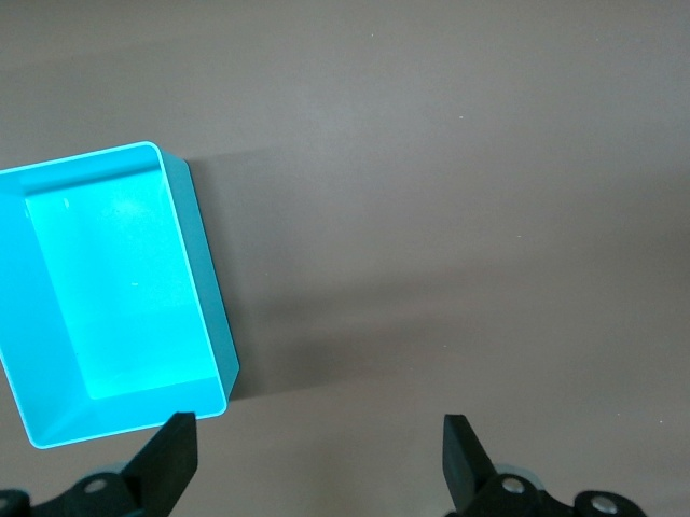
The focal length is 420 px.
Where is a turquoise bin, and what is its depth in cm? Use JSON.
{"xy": [115, 339], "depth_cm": 57.5}
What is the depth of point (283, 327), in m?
0.574
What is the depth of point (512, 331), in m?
0.578
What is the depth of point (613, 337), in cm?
58.1
